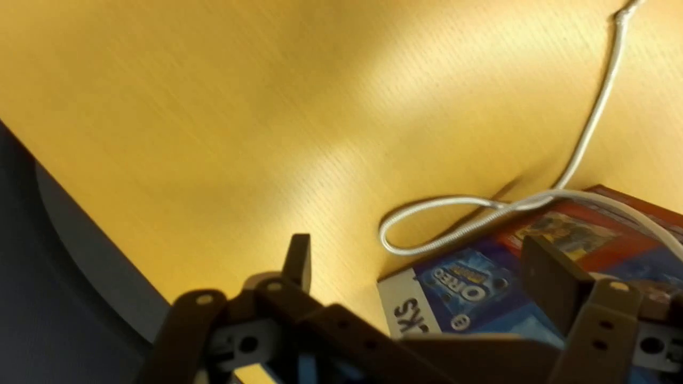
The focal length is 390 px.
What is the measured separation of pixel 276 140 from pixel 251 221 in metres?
0.084

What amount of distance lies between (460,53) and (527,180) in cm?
13.3

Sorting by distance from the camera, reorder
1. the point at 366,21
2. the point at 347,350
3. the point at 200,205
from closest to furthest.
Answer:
1. the point at 347,350
2. the point at 366,21
3. the point at 200,205

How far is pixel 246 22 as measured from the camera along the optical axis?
1.056 feet

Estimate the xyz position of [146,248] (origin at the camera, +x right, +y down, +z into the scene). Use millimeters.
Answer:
(-194, 53, 385)

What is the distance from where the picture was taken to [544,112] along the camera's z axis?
1.134 ft

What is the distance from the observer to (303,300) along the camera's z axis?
0.356 ft

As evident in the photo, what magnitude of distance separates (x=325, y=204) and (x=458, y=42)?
0.184 metres

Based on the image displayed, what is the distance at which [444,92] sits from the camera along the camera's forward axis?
1.120ft

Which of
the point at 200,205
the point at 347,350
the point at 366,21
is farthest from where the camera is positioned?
the point at 200,205

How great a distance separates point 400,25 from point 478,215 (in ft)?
0.616

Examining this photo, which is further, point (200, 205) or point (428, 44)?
point (200, 205)

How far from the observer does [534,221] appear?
0.363 m

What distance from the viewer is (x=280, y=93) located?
34.0 cm

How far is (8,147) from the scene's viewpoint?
15.19 inches

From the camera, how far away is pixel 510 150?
1.170 feet

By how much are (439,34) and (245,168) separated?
8.07 inches

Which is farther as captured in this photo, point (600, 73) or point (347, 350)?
point (600, 73)

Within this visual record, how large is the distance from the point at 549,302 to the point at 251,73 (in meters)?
0.285

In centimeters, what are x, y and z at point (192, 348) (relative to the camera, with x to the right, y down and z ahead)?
(-3.4, 3.5, 8.9)

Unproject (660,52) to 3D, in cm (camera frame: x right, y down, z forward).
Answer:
(26.5, -11.9, 32.8)

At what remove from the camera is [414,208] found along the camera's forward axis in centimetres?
36.5

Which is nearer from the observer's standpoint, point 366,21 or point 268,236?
point 366,21
